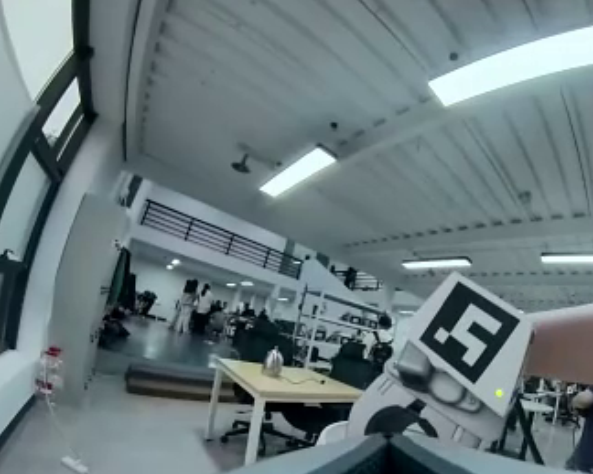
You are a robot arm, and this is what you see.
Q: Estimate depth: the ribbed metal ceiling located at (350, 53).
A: Close to 68.8 in.
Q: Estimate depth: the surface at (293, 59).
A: Close to 76.9 in.
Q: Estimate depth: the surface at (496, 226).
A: Close to 111.2 in.
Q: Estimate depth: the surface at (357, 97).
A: Close to 81.9 in.
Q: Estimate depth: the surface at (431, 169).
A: Close to 97.7 in.
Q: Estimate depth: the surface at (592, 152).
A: Close to 53.8 in.
